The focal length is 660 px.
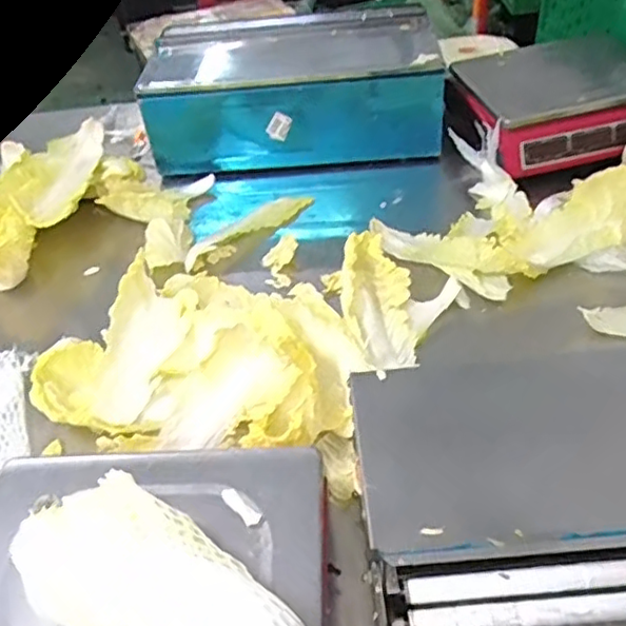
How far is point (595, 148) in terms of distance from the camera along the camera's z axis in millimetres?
971

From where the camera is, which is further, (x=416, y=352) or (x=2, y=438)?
(x=416, y=352)

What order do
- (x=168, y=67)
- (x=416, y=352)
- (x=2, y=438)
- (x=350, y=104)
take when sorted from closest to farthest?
(x=2, y=438) < (x=416, y=352) < (x=350, y=104) < (x=168, y=67)

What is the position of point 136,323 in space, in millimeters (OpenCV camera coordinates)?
(-215, 12, 806)

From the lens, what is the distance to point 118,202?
1033mm

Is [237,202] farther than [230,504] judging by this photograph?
Yes

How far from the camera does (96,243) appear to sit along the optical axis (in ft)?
3.369

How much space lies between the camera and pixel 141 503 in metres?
0.510

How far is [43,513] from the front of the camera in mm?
498

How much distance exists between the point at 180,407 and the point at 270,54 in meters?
0.702

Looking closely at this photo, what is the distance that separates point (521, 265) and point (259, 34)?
0.635 m

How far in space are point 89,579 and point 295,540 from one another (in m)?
0.157

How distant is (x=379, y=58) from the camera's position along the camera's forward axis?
1.057 metres

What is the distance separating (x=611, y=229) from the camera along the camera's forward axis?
87.4 centimetres

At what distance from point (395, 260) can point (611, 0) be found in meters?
0.580

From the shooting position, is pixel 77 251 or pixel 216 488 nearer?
pixel 216 488

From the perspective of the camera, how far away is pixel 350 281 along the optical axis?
0.829 metres

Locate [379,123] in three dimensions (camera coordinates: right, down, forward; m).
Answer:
(0.108, -0.304, 1.065)

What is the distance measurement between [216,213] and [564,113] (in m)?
0.539

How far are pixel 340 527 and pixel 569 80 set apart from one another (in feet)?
2.527

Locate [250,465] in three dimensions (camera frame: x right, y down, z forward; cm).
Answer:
(-5.5, 13.4, 58.5)

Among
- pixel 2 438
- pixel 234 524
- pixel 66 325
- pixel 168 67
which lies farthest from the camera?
pixel 168 67

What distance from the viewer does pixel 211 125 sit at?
3.826ft
